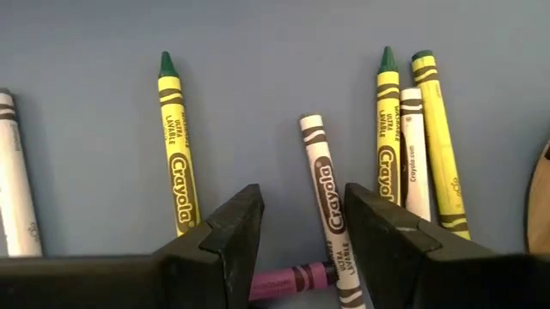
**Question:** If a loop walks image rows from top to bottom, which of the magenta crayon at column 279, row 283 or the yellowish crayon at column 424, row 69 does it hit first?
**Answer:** the yellowish crayon

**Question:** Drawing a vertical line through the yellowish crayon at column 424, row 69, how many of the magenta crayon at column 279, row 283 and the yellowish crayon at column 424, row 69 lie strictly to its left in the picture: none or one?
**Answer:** one

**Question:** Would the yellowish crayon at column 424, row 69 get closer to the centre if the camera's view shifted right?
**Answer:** yes

